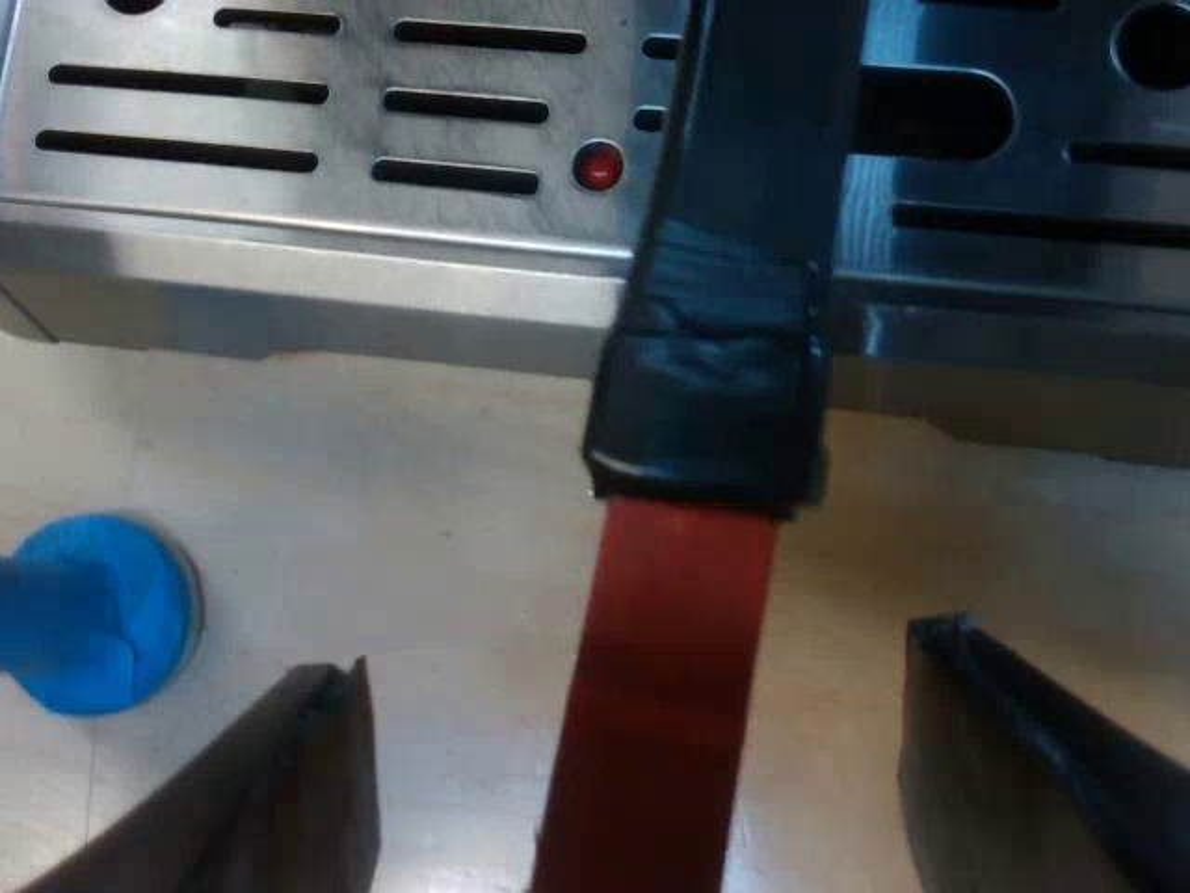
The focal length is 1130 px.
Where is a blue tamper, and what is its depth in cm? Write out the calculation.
Location: (84, 614)
Edge pixels: (101, 514), (101, 715)
Size in pixels = 715 − 514 = 201 px
True size ≈ 4.9 cm
Depth = focal length × true size ÷ size in pixels = 1130 × 4.9 ÷ 201 = 27.5 cm
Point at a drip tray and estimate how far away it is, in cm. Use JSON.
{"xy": [277, 244], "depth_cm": 24.6}
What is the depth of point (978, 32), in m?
0.232
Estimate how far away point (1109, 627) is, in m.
0.268
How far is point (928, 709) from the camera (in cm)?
10.7
